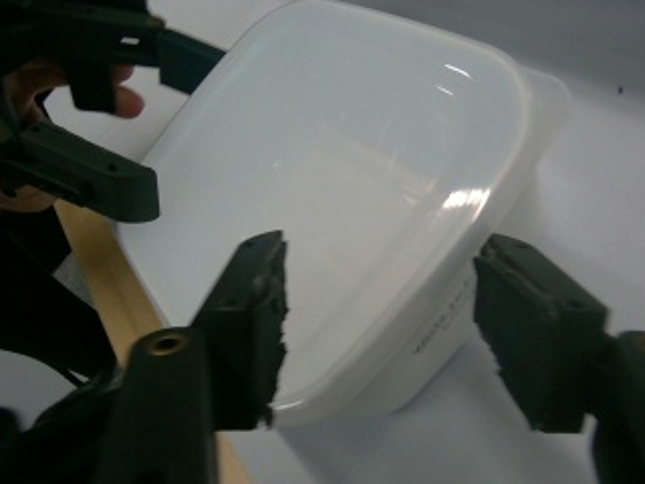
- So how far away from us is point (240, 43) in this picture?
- Around 0.168 metres.
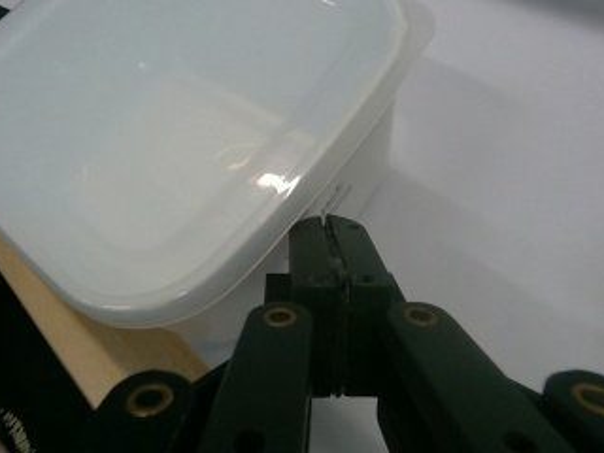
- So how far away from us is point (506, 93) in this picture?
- Around 0.163 metres.
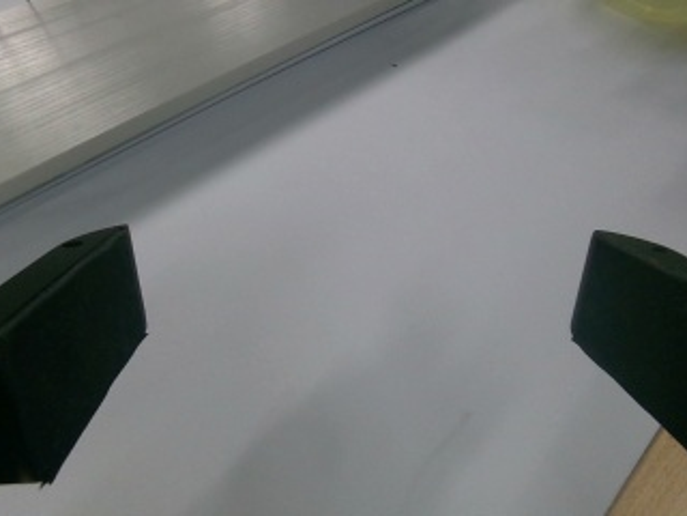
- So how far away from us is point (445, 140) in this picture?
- Around 0.238 metres.
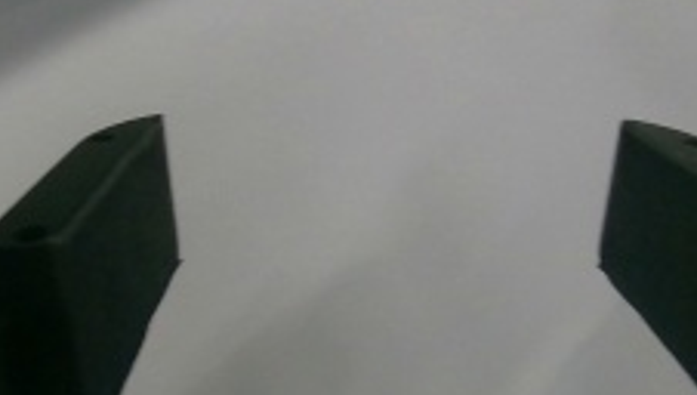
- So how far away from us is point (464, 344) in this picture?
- Around 0.148 metres.
